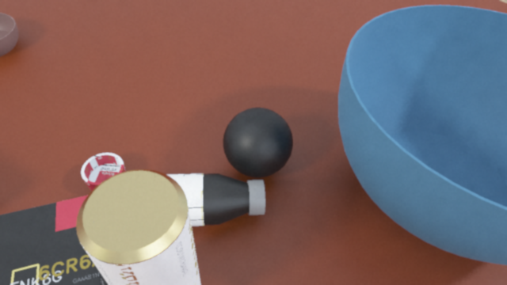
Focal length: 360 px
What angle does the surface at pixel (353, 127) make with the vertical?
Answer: 5 deg.
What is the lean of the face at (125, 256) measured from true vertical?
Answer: 45 deg.
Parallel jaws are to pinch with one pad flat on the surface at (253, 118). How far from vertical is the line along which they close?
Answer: 9 deg.
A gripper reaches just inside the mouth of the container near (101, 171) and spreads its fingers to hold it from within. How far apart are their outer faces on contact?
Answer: 3.2 cm.
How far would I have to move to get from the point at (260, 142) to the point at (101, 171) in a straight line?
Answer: 15.9 cm.
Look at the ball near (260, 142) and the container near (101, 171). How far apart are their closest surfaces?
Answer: 9.5 cm.
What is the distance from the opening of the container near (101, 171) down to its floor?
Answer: 1.3 cm.
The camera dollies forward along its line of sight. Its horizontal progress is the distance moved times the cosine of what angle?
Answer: 48 deg.
